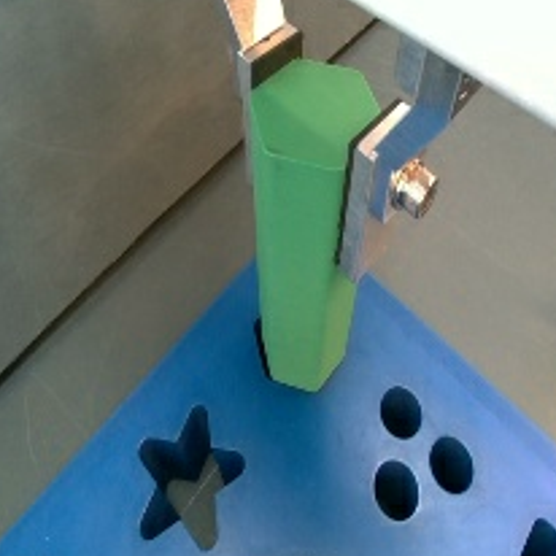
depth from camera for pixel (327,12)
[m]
0.364 m
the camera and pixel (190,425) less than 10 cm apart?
No
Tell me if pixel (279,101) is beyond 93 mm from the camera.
Yes
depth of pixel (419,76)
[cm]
9.6 cm
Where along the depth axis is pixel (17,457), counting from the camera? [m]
0.232 m
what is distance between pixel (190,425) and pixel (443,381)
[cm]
11.8 cm
